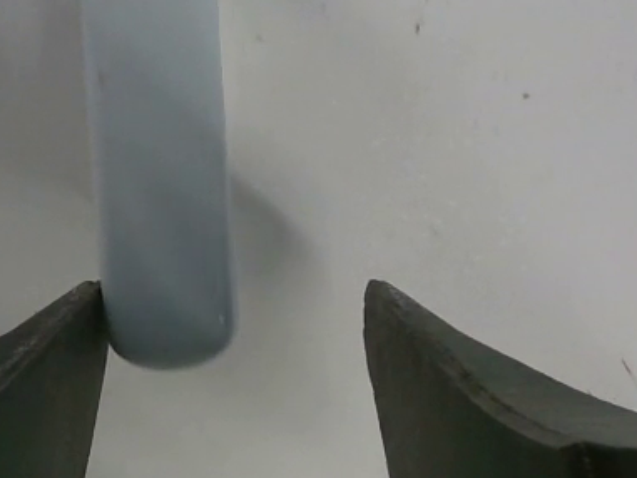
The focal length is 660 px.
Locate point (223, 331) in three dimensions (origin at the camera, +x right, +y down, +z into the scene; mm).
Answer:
(-23, 22, 154)

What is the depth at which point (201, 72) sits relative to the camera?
0.148 meters

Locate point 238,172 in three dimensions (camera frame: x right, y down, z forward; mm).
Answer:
(-21, -17, 171)

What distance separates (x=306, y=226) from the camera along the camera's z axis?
17.7 centimetres

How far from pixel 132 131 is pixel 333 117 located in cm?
5.5

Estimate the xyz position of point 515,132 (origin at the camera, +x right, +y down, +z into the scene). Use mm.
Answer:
(52, -28, 180)

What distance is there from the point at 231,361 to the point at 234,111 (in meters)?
0.069

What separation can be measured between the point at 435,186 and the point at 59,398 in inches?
4.40

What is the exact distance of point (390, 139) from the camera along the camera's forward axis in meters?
0.175

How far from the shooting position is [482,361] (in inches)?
3.97

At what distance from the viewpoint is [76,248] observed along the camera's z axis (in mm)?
168

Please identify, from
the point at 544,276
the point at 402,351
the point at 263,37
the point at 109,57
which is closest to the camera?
the point at 402,351

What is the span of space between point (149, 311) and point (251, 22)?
0.253ft

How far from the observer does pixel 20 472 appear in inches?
3.53

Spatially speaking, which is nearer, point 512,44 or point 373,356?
point 373,356

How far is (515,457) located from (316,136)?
0.113 meters

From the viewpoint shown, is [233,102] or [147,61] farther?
[233,102]

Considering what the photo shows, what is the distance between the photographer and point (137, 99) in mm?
142

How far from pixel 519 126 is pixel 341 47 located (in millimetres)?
52

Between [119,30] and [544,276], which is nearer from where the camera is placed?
[119,30]

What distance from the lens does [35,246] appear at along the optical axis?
16.6 centimetres

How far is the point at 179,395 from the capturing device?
181mm

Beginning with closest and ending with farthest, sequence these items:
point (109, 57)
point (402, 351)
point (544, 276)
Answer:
1. point (402, 351)
2. point (109, 57)
3. point (544, 276)
